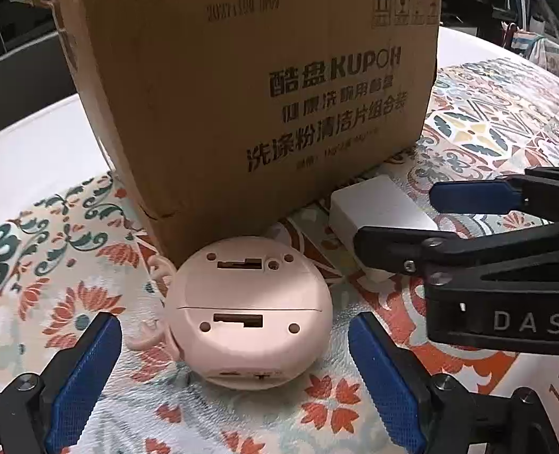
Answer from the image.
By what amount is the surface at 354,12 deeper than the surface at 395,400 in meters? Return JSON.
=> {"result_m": 0.055}
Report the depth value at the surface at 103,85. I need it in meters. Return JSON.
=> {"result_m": 0.089}
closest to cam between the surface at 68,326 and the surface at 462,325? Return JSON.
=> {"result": "surface at 462,325"}
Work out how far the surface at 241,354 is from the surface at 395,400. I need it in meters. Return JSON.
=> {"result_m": 0.055}
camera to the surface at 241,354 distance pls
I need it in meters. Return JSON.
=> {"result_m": 0.108}
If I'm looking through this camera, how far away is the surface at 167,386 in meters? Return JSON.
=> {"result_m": 0.128}
